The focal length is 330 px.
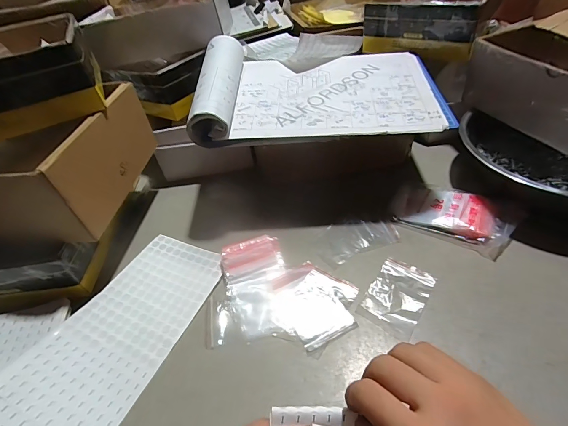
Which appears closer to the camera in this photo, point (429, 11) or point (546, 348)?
point (546, 348)

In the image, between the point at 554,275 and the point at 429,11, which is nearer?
the point at 554,275

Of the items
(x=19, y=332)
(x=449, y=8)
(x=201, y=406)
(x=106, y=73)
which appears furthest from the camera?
(x=106, y=73)

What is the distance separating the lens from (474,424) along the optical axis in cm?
18.0

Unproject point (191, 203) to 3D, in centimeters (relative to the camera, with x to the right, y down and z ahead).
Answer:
(-14.9, -1.5, 52.9)

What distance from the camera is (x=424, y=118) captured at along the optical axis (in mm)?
406

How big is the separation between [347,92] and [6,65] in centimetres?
39.1

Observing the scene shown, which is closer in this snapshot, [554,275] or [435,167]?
[554,275]

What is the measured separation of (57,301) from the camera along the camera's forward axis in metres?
0.388

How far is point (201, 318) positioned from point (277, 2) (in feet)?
2.836

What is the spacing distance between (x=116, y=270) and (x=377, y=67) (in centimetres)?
48.3

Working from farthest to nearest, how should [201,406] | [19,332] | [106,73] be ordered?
[106,73], [19,332], [201,406]

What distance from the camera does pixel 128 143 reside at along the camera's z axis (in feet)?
1.435

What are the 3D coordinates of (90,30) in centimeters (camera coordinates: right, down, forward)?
(-30.8, -29.2, 52.2)

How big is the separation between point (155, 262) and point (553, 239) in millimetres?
507

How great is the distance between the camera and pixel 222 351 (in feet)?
1.114

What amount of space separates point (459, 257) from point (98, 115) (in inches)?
18.14

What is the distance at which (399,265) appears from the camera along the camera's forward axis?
0.396 metres

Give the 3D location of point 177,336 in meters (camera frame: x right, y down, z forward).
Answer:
(-0.117, 0.136, 0.359)

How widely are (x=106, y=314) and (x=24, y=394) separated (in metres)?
0.097

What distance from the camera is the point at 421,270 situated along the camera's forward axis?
0.387 m

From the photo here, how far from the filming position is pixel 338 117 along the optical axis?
0.421 meters

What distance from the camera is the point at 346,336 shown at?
1.116ft
